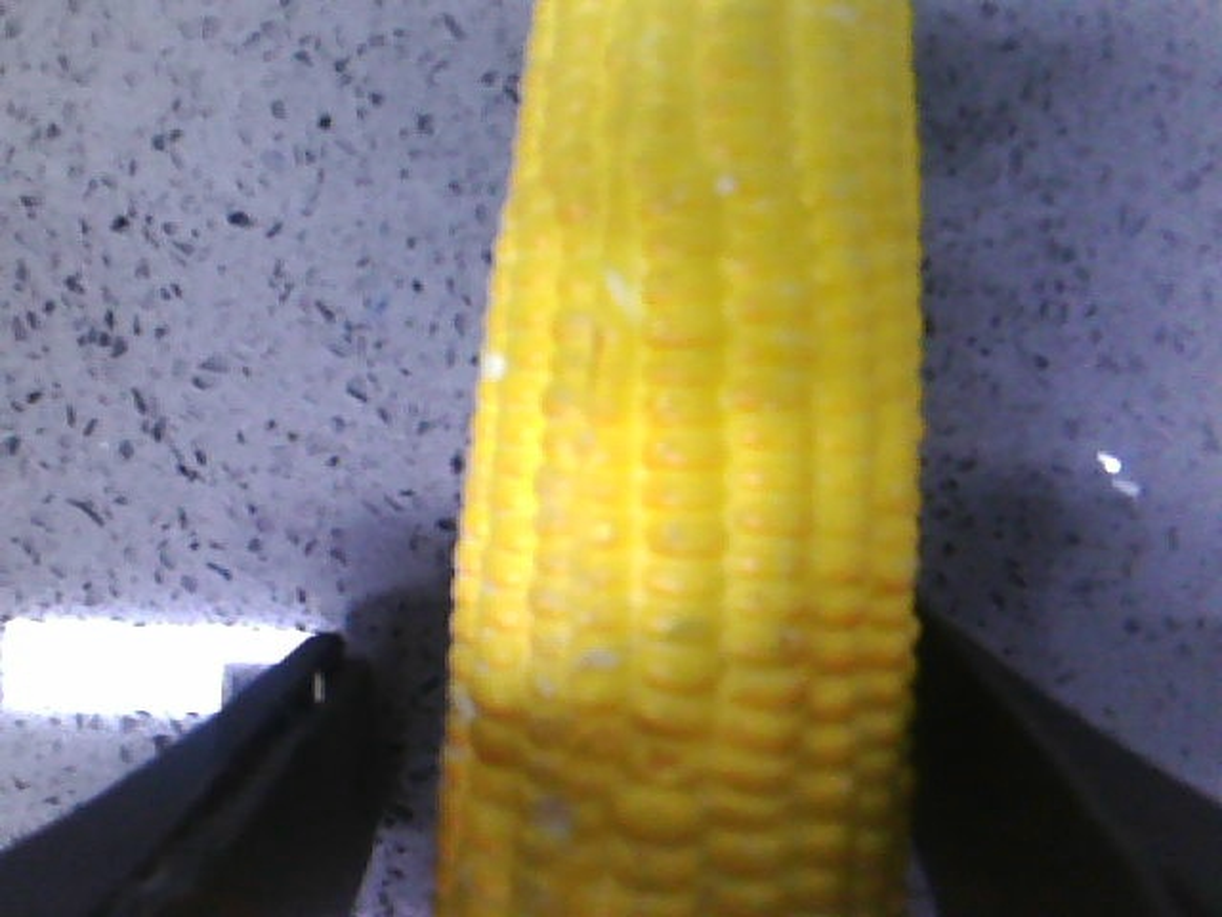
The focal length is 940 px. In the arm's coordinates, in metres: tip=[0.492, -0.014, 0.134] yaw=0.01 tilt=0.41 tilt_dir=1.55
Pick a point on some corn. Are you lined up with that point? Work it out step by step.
Corn: pixel (688, 478)
Going straight down, the gripper lands at: (629, 694)
Offset right in the image ≈ 0.005 m
Offset up in the image ≈ 0.026 m
Image right, in the arm's axes = (cos(yaw), sin(yaw)) = (cos(0.01), sin(0.01)) = (1.000, 0.010)
Image up, in the arm's axes = (-sin(yaw), cos(yaw)) = (-0.010, 1.000)
Move = offset right × image right + offset up × image up = 0.005 × (1.000, 0.010) + 0.026 × (-0.010, 1.000) = (0.005, 0.026) m
Goal = tip + move = (0.492, -0.014) + (0.005, 0.026) = (0.497, 0.012) m
Distance to move = √(0.005² + 0.026²) = 0.026 m
Lined up (within 0.02 m)? 0.026 ≥ 0.02, so no
